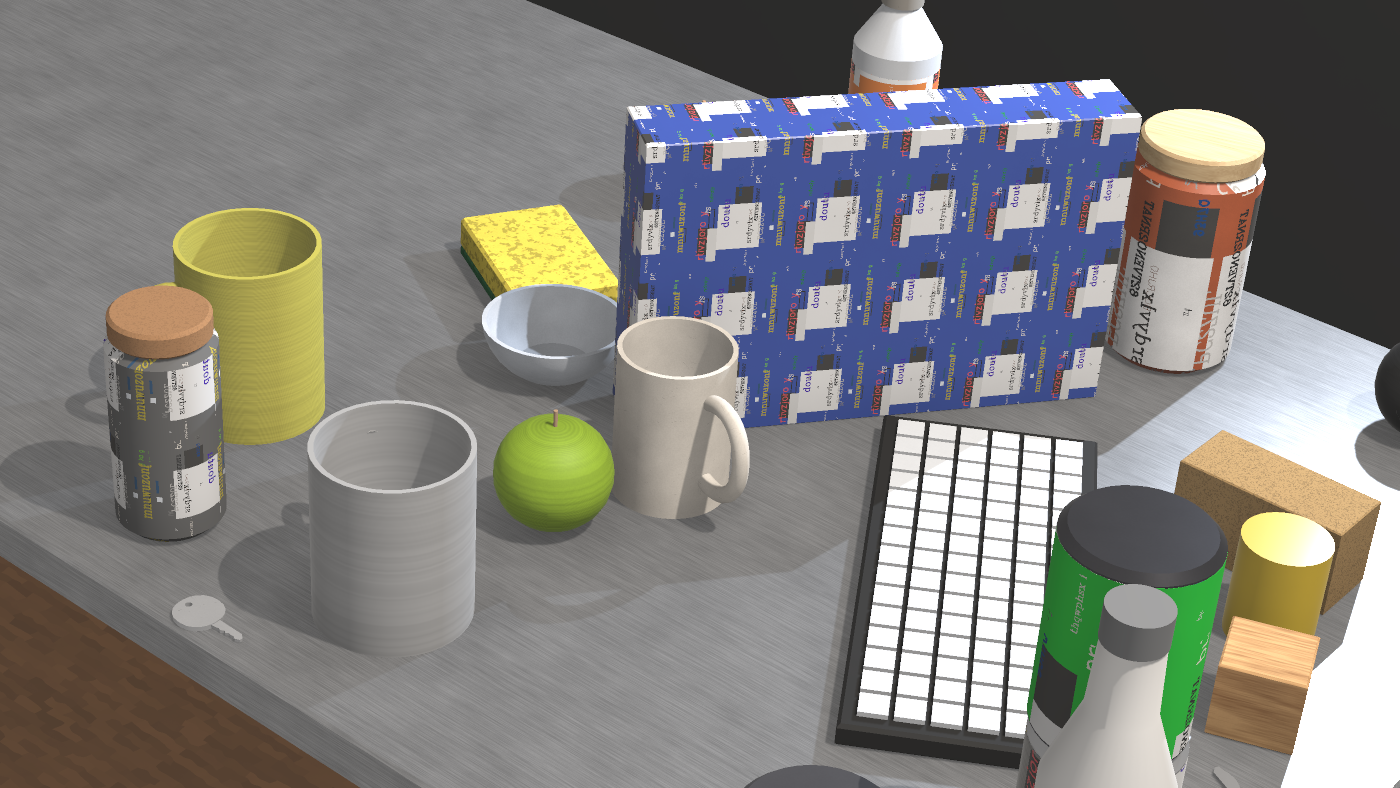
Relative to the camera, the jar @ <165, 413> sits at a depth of 4.5 feet.
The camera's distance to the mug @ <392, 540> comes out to 4.3 feet.
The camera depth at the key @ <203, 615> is 4.5 feet.
